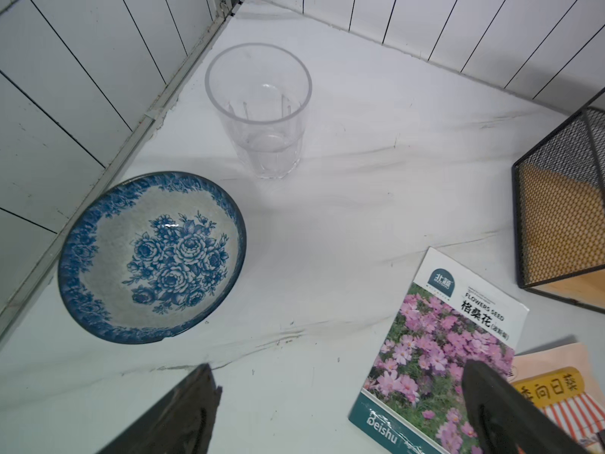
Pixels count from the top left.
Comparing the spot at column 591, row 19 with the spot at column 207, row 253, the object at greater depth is the spot at column 591, row 19.
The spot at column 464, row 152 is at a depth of 31.5 centimetres.
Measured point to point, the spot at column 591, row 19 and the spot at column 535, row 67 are 6.4 centimetres apart.
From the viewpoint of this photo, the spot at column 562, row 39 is 30.3 centimetres away.
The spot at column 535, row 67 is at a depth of 33.6 centimetres.
